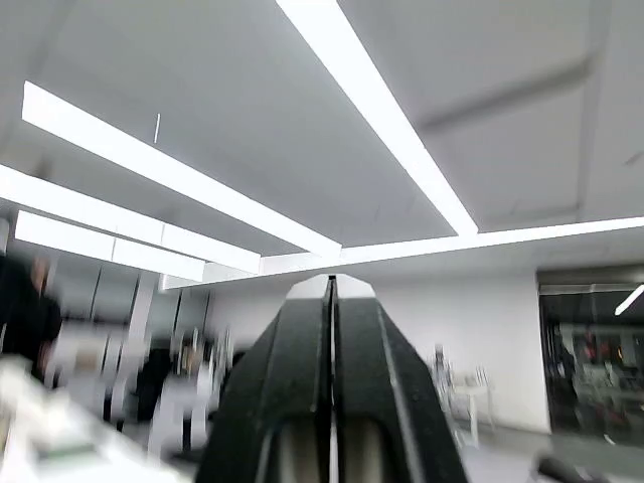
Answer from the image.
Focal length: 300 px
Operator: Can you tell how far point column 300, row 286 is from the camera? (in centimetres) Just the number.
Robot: 8.3
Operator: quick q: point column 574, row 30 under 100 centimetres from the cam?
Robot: no
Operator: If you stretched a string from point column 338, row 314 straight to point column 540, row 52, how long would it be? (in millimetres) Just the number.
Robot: 2113
